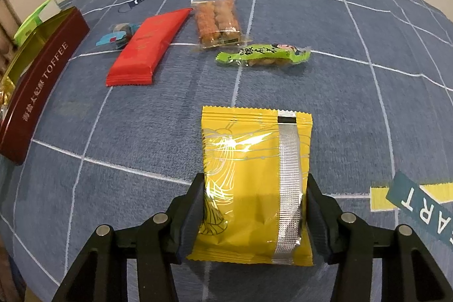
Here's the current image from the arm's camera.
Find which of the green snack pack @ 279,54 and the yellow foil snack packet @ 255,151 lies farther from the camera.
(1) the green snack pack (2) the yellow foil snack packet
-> (1) the green snack pack
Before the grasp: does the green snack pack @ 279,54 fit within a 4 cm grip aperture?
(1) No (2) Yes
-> (2) Yes
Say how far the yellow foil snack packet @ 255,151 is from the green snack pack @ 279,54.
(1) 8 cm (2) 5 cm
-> (1) 8 cm
